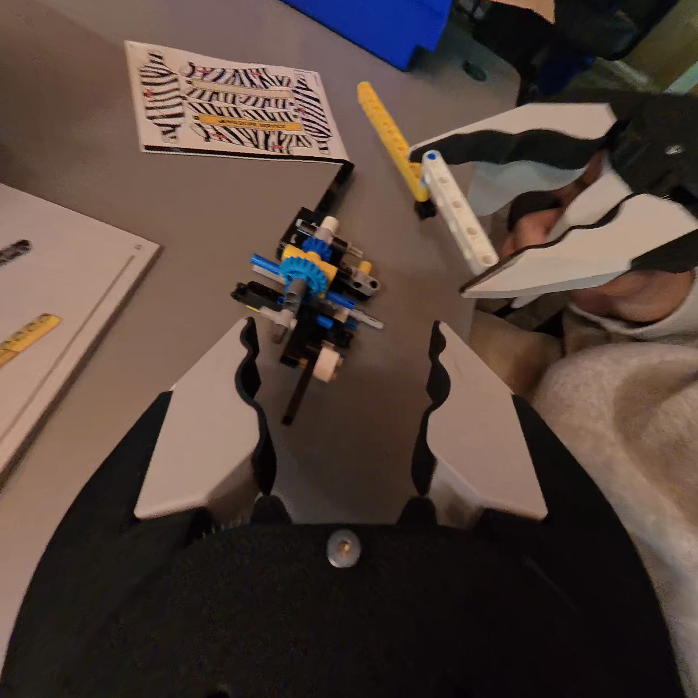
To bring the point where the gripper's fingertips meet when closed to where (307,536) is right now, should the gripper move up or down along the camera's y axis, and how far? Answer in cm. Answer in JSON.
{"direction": "down", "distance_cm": 4.8}

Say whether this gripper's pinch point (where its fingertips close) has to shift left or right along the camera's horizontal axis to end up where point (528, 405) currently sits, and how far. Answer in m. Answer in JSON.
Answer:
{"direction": "right", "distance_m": 0.052}

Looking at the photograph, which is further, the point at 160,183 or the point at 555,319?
the point at 555,319

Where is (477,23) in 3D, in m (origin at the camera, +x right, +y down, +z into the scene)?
(0.887, -2.257, 2.028)

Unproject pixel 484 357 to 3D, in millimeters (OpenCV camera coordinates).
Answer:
(102, 6, 220)

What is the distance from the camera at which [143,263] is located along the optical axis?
0.524 feet

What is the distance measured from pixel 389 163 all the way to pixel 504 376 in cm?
20.3

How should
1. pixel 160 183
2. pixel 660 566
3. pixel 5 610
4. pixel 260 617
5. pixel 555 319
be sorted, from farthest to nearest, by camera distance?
pixel 555 319
pixel 160 183
pixel 660 566
pixel 5 610
pixel 260 617

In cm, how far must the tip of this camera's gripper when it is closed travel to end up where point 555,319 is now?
22.5

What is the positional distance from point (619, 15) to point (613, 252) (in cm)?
206.5

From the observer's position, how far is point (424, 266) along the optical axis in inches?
8.89

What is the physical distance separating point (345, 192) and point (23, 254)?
0.193 meters

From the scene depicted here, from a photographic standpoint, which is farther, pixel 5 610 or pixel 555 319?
pixel 555 319

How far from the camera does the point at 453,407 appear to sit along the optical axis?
0.084 meters

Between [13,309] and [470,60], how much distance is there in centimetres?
51.3

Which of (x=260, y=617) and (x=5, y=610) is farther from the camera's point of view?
(x=5, y=610)

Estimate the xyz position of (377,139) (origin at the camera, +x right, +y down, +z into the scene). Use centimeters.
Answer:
(2.6, -18.6, 26.0)

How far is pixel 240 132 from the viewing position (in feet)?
0.705

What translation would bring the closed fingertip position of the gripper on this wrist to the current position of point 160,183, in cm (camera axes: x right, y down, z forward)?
(-11.8, -8.9, 3.0)

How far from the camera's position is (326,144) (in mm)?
238

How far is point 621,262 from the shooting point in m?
0.119

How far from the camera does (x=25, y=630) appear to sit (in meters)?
0.044

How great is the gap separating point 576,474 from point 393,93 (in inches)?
14.17

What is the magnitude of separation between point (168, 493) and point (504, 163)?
0.678 ft

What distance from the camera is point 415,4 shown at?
0.260 meters

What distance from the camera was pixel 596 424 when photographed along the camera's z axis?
168 mm

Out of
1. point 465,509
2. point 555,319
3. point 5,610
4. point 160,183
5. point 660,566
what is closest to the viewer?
point 465,509
